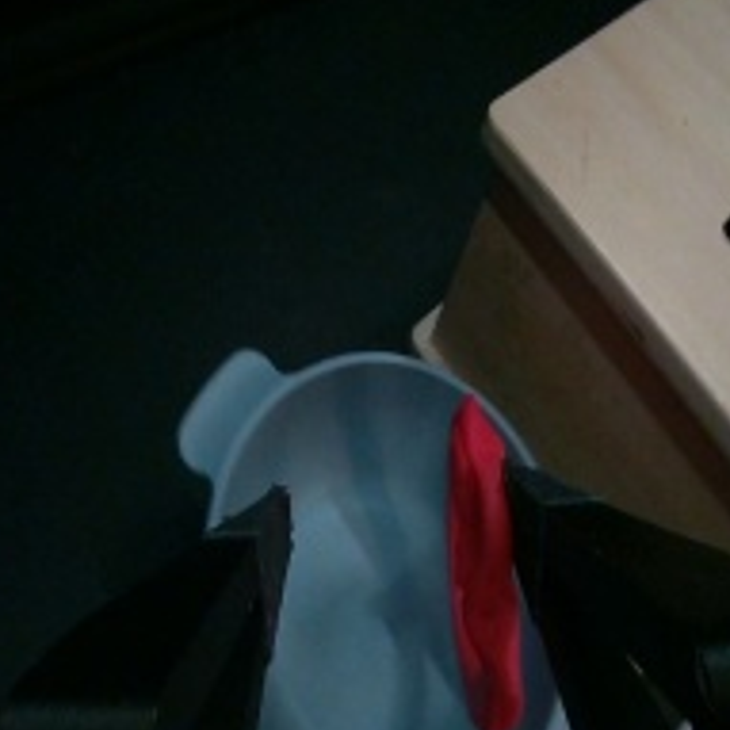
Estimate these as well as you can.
the point at x=89, y=716 depth value ... 0.07 meters.
camera-to-point at x=567, y=498 distance ... 0.12 meters.
distance from camera to the point at x=212, y=674 ... 0.09 meters.
how much farther the point at x=536, y=563 is than the point at x=208, y=582 ... 0.03 meters.
the point at x=563, y=552 z-depth ... 0.11 meters.
the point at x=632, y=647 distance from lens ... 0.09 meters.
